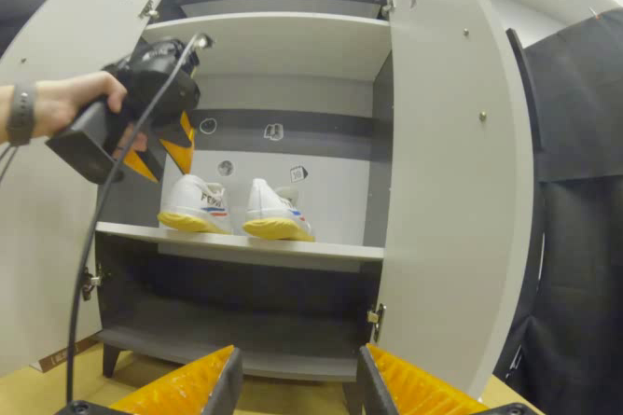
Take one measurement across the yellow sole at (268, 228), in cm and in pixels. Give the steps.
True span ≈ 8.4 cm
Opposite edges: (242, 227), (304, 230)
Apparent span = √((304 - 242)² + (230 - 227)²) = 62 px
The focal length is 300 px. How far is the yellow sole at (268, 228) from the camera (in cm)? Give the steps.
Distance from the camera = focal length · true span / apparent span = 300 · 8.4 / 62 = 40.6 cm
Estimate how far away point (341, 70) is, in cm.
61.3
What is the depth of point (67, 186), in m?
0.34
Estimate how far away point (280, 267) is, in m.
0.66
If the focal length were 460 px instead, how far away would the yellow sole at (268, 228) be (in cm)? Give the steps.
Distance from the camera = focal length · true span / apparent span = 460 · 8.4 / 62 = 62.3 cm
